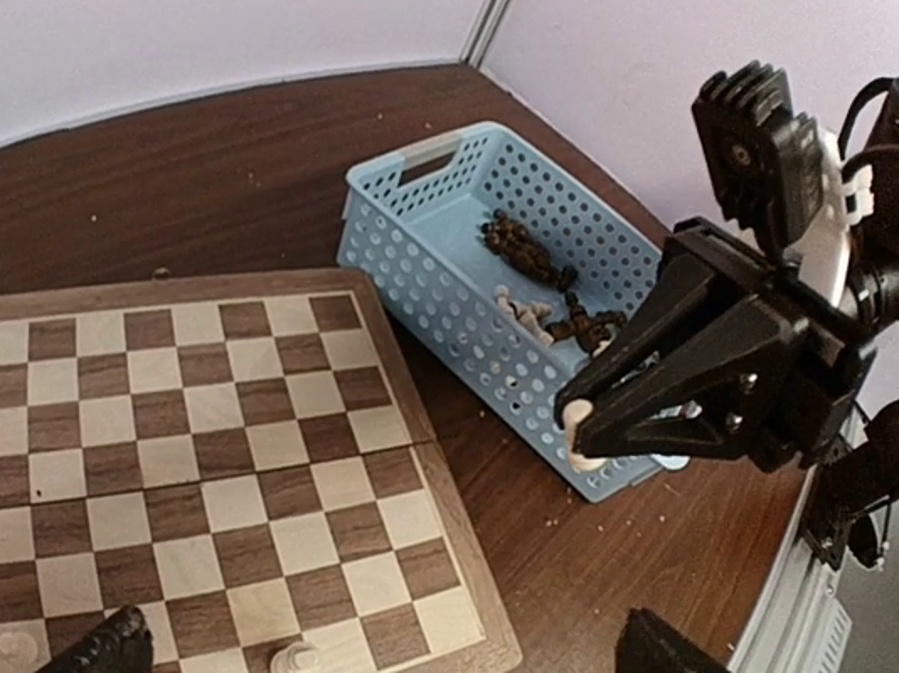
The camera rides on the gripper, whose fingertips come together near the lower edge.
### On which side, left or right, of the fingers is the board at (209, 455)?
Left

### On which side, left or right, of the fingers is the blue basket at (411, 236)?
Right

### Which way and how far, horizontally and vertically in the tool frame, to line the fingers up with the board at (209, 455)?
95 mm to the left, 83 mm down

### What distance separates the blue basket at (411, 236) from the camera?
About 360 mm

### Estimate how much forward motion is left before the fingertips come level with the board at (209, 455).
About 180 mm

